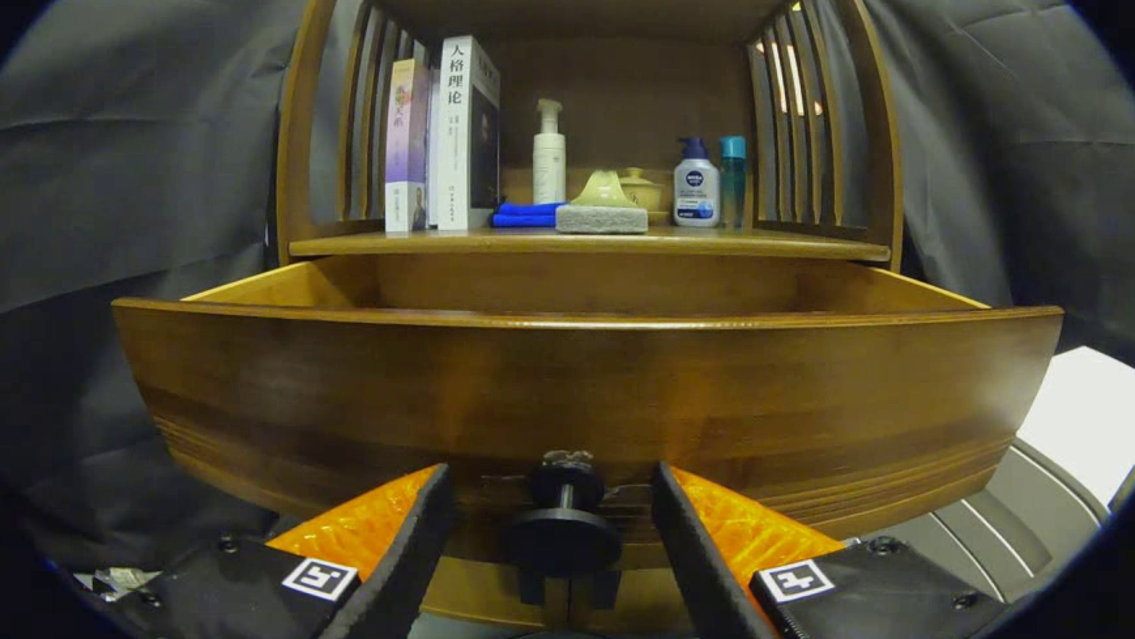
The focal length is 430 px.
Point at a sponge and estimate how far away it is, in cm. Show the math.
Position in the image: (580, 218)
Edge pixels: (555, 218), (647, 218)
Size in pixels = 647 - 555 = 92 px
True size ≈ 7.0 cm
Distance from the camera = focal length × true size / size in pixels = 430 × 7.0 / 92 = 32.7 cm
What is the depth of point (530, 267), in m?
0.419
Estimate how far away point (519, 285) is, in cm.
42.6
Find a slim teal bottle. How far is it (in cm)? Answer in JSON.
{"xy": [730, 140], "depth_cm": 49.2}
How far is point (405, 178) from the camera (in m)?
0.437
